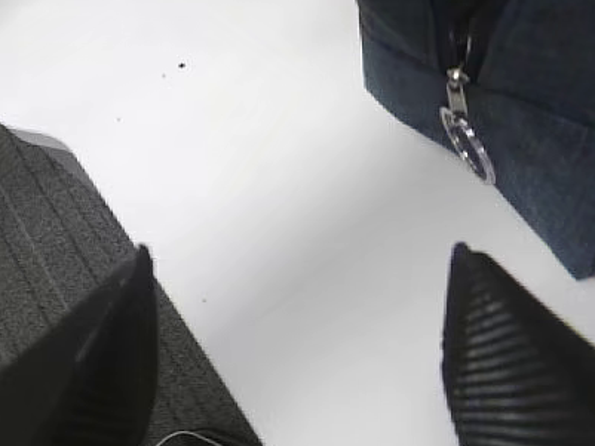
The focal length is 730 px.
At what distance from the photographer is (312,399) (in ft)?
0.95

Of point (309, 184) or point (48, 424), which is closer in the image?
point (48, 424)

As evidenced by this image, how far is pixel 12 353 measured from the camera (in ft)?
4.20

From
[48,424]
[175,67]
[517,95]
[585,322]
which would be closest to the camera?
[48,424]

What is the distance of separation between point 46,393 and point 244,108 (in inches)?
11.44

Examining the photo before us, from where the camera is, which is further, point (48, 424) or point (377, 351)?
point (377, 351)

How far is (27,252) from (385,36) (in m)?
1.25

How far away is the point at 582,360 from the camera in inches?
3.40

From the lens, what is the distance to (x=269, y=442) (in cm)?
28.7

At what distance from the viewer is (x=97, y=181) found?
1.215 ft

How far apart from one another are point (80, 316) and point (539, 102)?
155 millimetres

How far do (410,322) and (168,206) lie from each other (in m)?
0.13

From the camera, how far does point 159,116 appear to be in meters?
0.38

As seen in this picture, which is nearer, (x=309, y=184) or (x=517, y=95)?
(x=517, y=95)

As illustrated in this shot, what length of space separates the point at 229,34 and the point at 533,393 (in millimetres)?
332

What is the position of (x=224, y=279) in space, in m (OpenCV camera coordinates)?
(-0.032, 0.024, 0.323)

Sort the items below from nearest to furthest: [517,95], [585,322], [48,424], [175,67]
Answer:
[48,424]
[517,95]
[585,322]
[175,67]

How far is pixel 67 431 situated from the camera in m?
0.08

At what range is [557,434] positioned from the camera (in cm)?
7.6

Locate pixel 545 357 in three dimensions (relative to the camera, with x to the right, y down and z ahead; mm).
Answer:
(29, 15, 86)

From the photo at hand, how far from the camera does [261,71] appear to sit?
36.8 cm

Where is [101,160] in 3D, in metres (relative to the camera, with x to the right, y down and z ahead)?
(-0.101, -0.032, 0.375)

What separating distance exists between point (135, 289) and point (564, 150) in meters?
0.16
